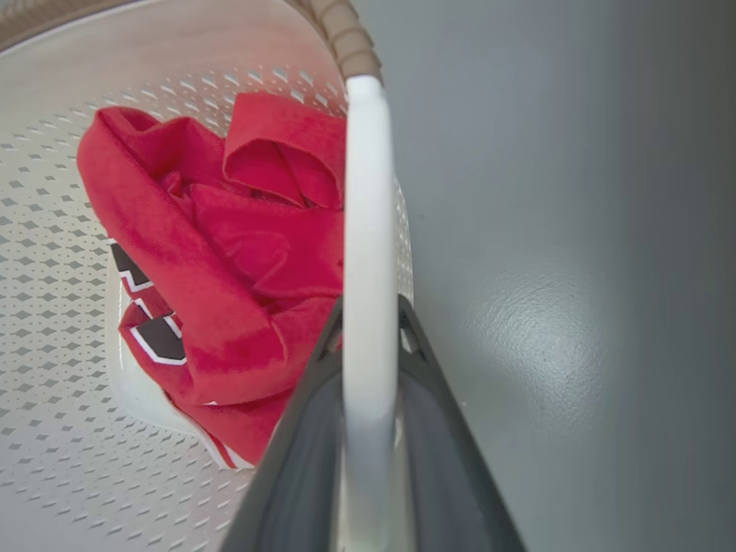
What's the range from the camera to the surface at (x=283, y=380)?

15.7 centimetres

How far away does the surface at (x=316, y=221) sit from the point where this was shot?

17.8 centimetres

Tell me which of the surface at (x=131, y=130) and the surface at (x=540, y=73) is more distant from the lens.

the surface at (x=540, y=73)

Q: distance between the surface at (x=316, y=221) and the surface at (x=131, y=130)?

8.7 centimetres

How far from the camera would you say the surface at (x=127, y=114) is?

15.8 centimetres

